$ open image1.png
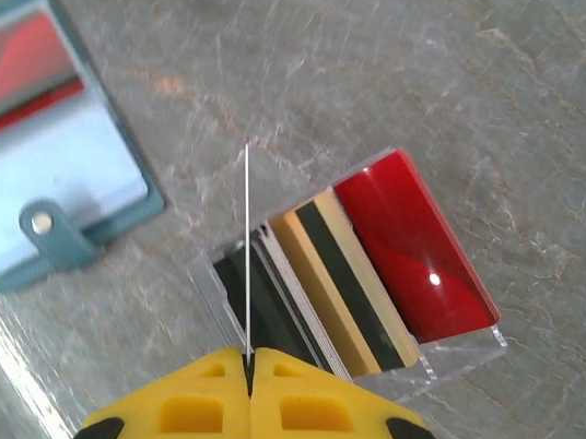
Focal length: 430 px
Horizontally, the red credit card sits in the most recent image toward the right.
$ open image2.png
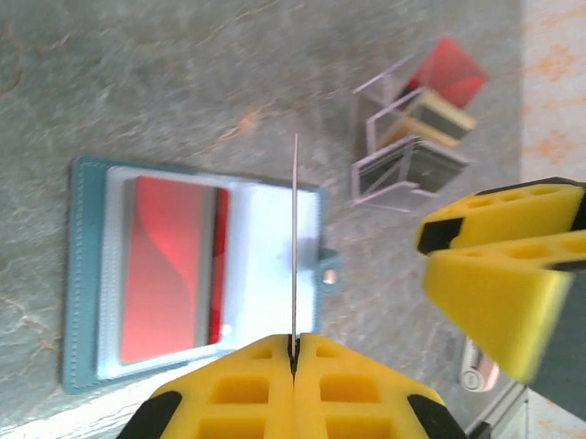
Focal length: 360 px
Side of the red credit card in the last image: left.
